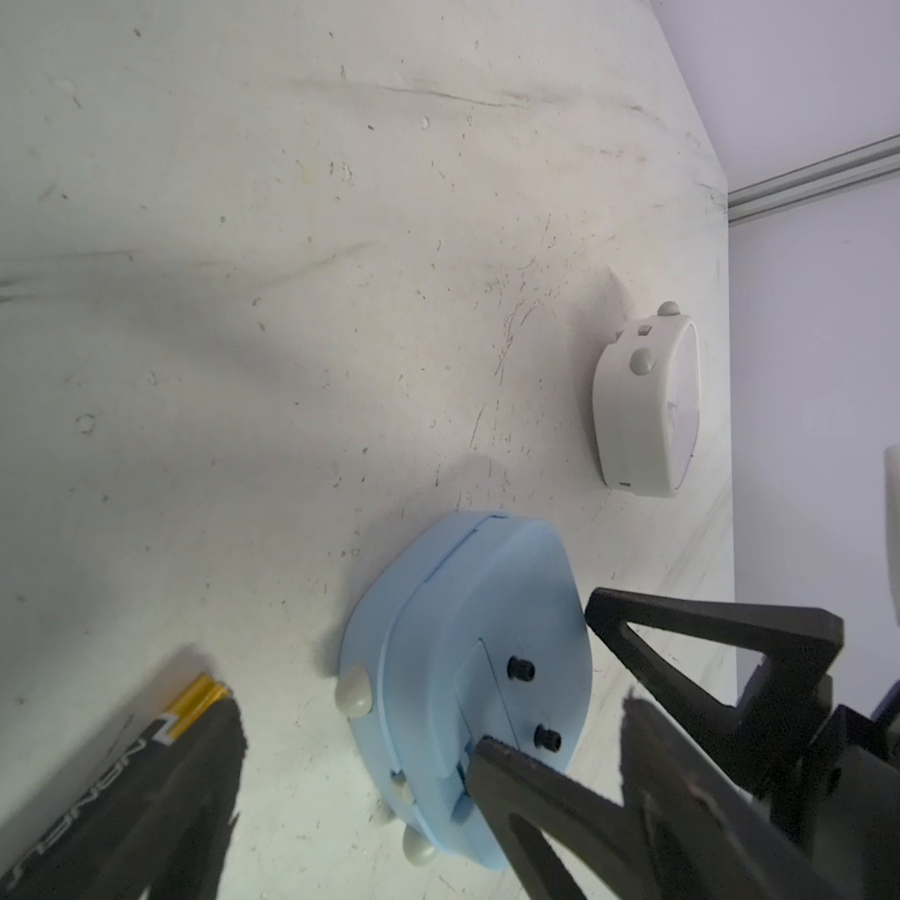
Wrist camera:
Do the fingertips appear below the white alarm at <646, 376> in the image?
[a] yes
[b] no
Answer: a
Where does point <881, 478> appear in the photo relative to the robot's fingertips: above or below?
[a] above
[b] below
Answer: a
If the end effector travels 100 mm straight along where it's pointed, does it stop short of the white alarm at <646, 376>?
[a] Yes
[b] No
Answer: a
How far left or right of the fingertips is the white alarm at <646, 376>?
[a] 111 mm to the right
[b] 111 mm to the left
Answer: a
